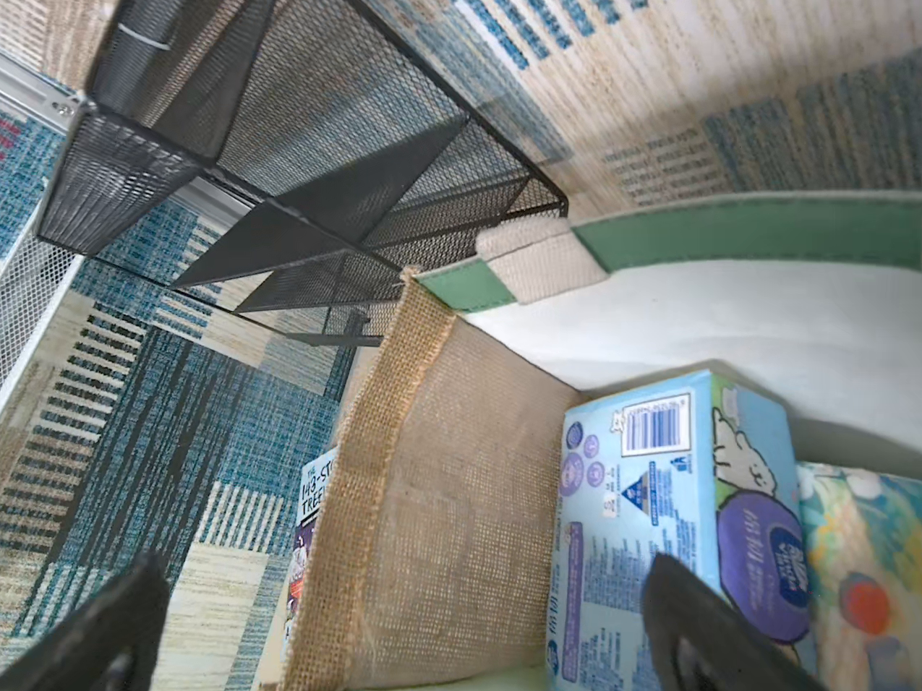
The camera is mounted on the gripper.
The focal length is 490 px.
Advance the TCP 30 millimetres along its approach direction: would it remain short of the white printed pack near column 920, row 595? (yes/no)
yes
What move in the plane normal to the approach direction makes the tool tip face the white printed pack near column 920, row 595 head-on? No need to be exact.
185 millimetres right, 76 millimetres down
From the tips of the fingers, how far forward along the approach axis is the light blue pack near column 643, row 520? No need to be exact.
98 millimetres
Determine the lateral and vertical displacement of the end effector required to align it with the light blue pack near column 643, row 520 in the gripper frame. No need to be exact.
107 millimetres right, 91 millimetres down
